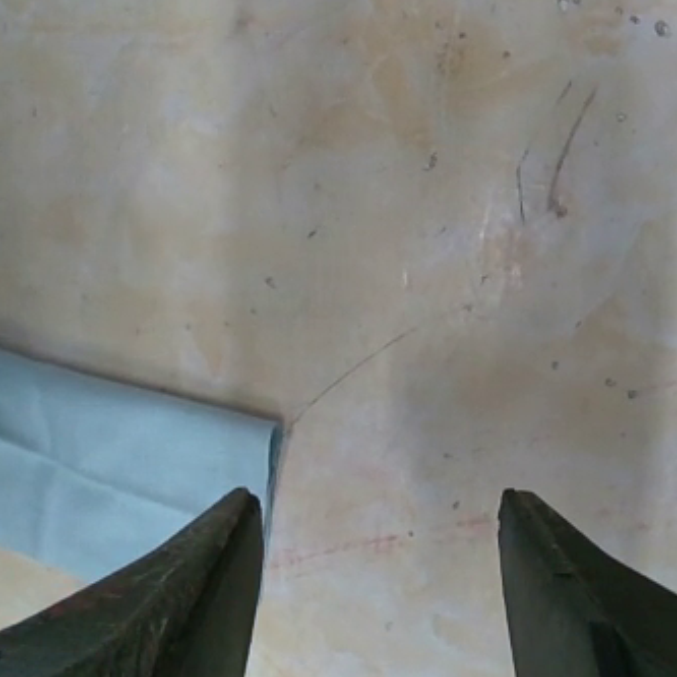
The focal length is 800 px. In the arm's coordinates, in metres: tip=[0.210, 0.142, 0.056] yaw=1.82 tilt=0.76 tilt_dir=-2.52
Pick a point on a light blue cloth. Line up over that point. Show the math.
Light blue cloth: pixel (72, 470)
Going straight down, the gripper lands at: (452, 446)
Error right in the picture ≈ -0.114 m
Error up in the picture ≈ -0.016 m
Picture right, in the arm's axes = (cos(yaw), sin(yaw)) = (cos(1.82), sin(1.82)) = (-0.247, 0.969)
Picture up, in the arm's axes = (-sin(yaw), cos(yaw)) = (-0.969, -0.247)
Move = error right × picture right + error up × picture up = -0.114 × (-0.247, 0.969) + (-0.016) × (-0.969, -0.247) = (0.044, -0.107) m
Target = tip + move = (0.210, 0.142) + (0.044, -0.107) = (0.254, 0.035) m
Distance to move = √(0.044² + (-0.107)²) = 0.116 m
Lined up to begin with (within 0.02 m)? 0.116 ≥ 0.02, so no
